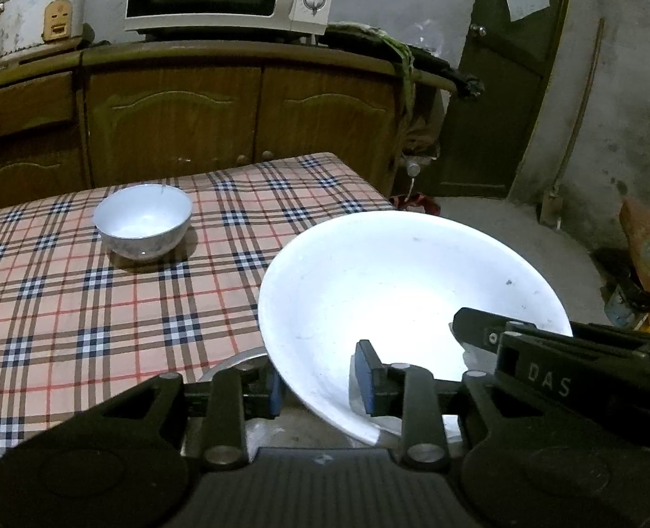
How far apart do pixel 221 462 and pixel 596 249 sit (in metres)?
2.483

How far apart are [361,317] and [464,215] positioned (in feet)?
5.647

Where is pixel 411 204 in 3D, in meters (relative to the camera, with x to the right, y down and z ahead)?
(0.321, -0.222, 1.238)

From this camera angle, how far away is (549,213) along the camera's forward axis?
1943 mm

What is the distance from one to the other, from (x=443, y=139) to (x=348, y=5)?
852 mm

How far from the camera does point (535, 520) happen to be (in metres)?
0.035

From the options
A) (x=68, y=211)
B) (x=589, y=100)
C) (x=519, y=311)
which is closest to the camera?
(x=519, y=311)

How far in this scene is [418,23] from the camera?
1.070 meters

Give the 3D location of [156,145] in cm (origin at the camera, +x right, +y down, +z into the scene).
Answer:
(-35.7, -25.3, 64.0)

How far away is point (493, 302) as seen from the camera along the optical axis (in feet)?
0.609

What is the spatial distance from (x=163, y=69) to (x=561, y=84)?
2246 mm

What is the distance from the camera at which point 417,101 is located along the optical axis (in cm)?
96.0

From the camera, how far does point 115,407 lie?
2.74 inches

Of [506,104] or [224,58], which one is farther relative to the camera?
[506,104]

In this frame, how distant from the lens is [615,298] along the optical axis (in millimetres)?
1209

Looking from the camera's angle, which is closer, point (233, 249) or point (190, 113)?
point (233, 249)

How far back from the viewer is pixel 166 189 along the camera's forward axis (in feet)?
1.406

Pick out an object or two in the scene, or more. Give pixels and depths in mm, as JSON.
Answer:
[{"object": "checked tablecloth", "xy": [74, 309], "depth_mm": 315}, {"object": "white plate", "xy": [402, 300], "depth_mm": 202}, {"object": "small bowl", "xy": [143, 221], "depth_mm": 424}]
